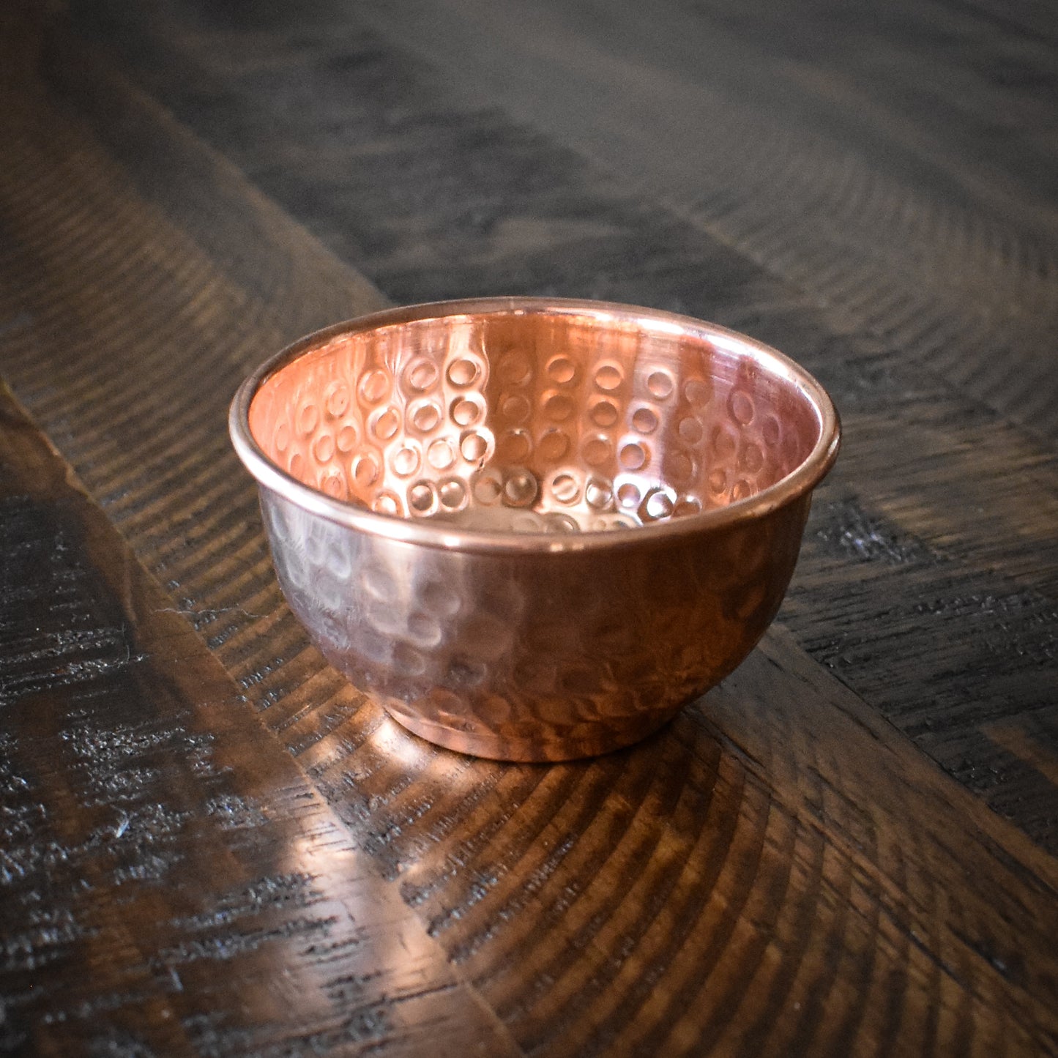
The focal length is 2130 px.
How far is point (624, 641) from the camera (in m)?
0.363
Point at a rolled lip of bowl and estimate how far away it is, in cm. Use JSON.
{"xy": [515, 539], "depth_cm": 34.7}
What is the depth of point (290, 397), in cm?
41.3
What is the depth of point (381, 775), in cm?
39.4
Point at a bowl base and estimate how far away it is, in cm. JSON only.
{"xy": [535, 743], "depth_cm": 38.7}
